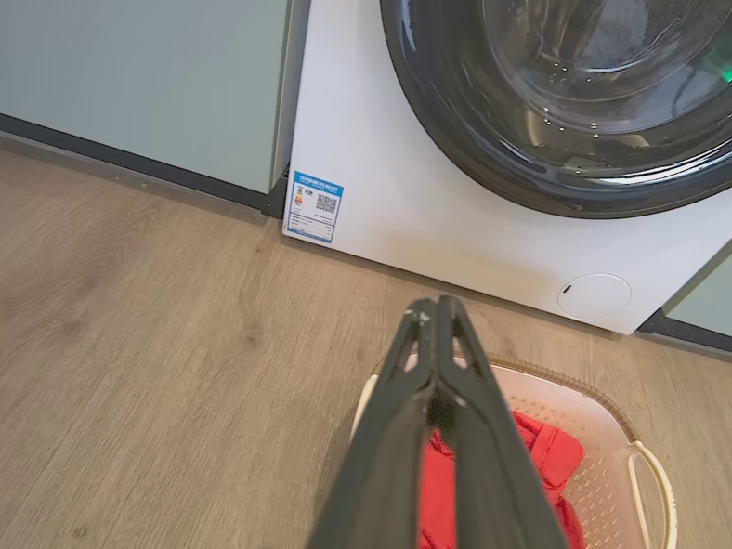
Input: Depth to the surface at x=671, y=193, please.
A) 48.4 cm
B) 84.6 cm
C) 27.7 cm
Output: A)
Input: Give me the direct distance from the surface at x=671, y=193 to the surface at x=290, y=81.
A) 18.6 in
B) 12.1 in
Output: A)
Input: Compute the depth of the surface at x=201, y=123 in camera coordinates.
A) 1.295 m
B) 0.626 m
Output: B)
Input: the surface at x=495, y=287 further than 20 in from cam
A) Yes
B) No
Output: A)
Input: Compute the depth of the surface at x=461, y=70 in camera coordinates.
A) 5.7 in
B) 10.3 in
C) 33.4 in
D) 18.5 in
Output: D)
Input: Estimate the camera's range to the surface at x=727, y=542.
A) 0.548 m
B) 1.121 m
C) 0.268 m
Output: A)
